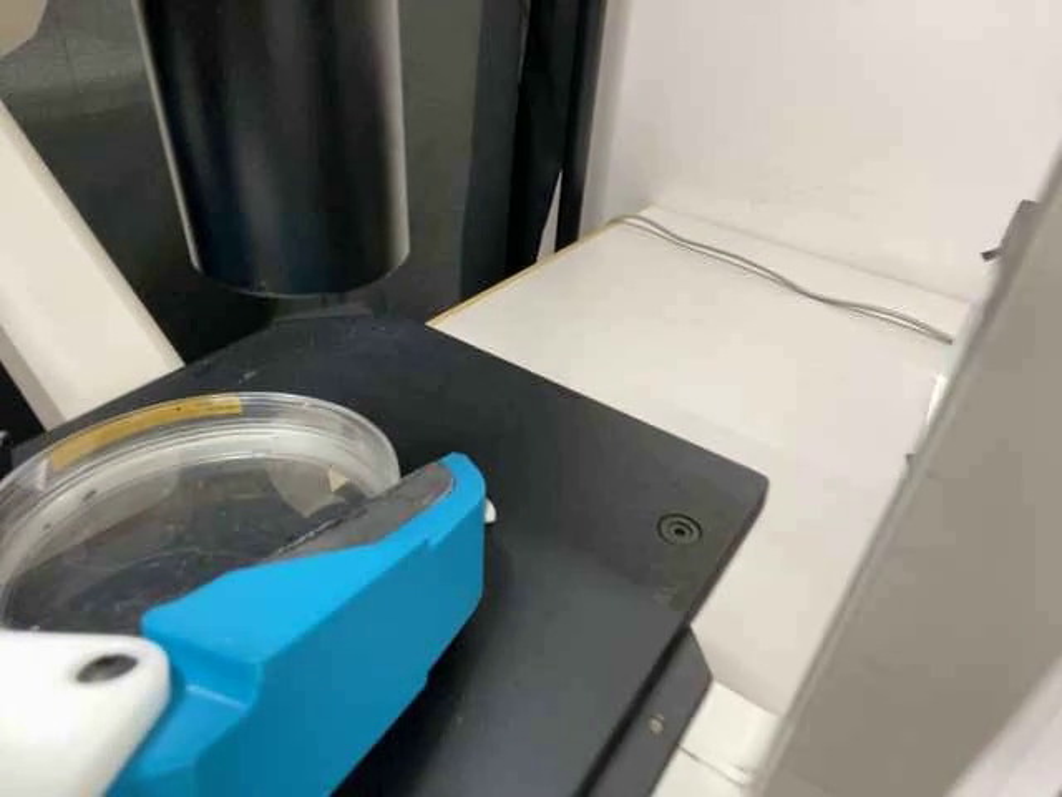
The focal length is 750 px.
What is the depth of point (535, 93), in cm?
86.7
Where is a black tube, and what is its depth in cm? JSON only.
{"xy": [277, 92], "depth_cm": 12.3}
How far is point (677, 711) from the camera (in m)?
0.17
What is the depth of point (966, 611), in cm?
9.2
